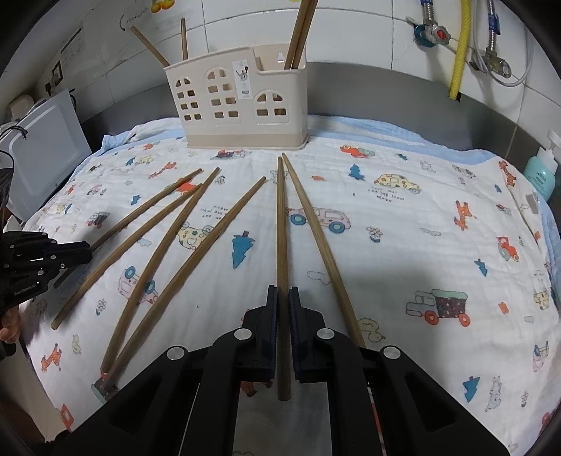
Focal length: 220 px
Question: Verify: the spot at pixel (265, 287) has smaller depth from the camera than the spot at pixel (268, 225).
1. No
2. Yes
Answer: 2

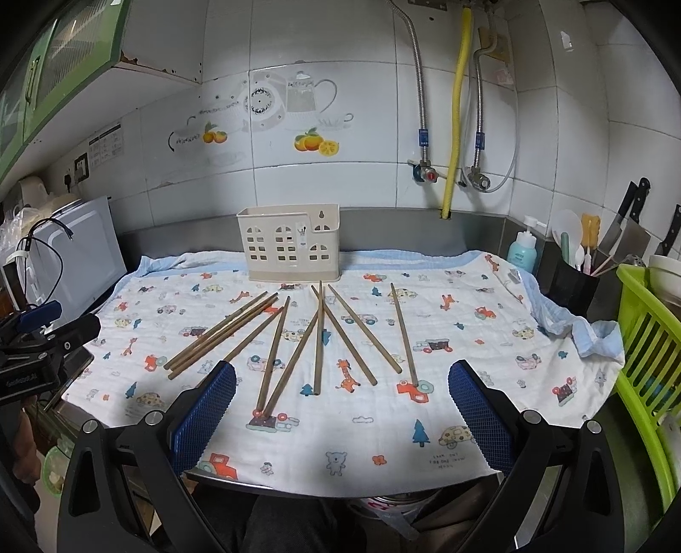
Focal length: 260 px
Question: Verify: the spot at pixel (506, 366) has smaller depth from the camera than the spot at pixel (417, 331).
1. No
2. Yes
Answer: 2

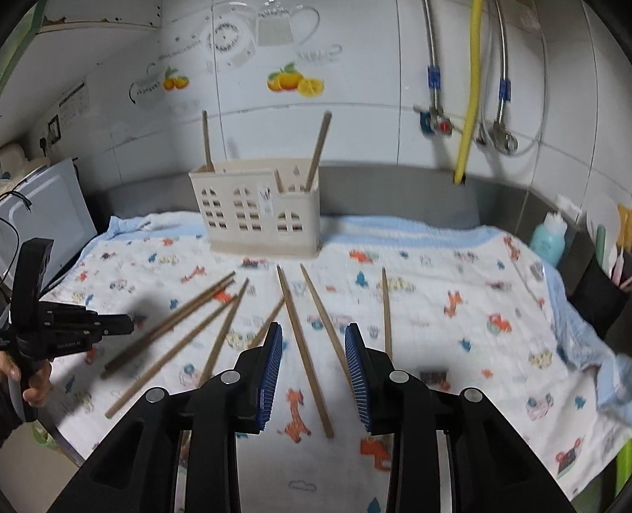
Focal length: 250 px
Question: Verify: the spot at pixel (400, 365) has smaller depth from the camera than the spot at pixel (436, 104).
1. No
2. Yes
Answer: 2

